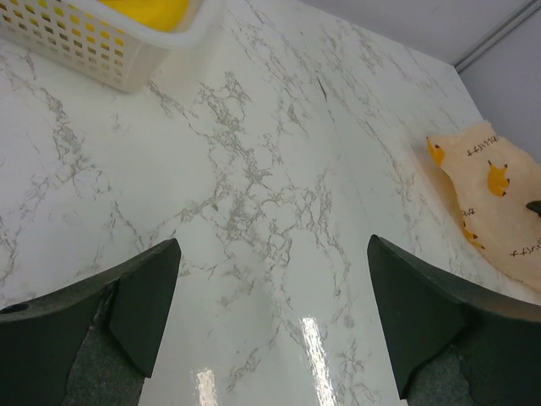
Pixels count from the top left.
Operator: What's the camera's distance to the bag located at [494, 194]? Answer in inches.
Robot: 19.3 inches
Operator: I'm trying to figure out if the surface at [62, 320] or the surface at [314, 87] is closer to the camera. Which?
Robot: The surface at [62, 320]
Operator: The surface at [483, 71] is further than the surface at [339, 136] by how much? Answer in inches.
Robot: 14.4 inches
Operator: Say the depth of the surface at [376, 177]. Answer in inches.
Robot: 18.4 inches
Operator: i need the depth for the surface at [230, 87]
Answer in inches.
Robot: 15.7 inches
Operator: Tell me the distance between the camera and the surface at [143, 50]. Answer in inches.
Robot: 10.1 inches
